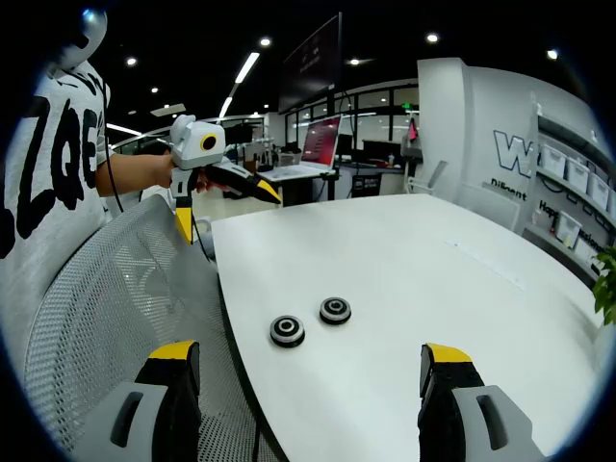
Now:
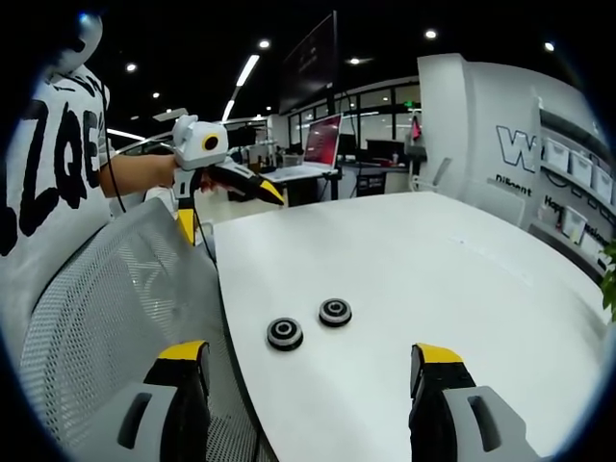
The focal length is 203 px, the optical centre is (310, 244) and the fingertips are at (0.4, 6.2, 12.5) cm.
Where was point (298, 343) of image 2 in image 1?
[300, 340]
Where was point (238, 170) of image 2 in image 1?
[235, 170]
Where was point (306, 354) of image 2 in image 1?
[308, 352]
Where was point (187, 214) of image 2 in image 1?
[184, 212]
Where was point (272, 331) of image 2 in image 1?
[275, 328]
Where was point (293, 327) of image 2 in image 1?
[295, 325]
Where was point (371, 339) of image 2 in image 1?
[370, 335]
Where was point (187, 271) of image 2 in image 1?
[184, 269]
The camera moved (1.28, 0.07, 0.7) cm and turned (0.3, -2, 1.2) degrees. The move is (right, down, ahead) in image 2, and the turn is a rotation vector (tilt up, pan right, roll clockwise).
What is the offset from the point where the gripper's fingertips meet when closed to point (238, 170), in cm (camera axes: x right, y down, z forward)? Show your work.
Match in image 1: (235, 170)
Lens distortion: small
Corrected for the turn = (235, 170) rotated by (-0.3, 2, -1.2) degrees = (242, 174)
Disparity in x = 242 - 238 = 4 px, too small to triangulate
Depth ≈ 29.0 cm
Right of the camera ≈ -11.3 cm
Down from the camera ≈ -11.6 cm
Offset = (right, down, depth) - fingertips = (-11.3, -11.6, 29.0) - (0.4, 6.2, 12.5) = (-11.7, -17.8, 16.5) cm
Between the fingers? no
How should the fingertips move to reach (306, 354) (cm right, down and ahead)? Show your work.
Match in image 1: (308, 352)
Lens distortion: too large to triangulate
Depth ≈ 21.5 cm
Right of the camera ≈ -0.4 cm
Down from the camera ≈ 13.0 cm
Offset = (right, down, depth) - fingertips = (-0.4, 13.0, 21.5) - (0.4, 6.2, 12.5) = (-0.8, 6.8, 9.0) cm
Between the fingers? no
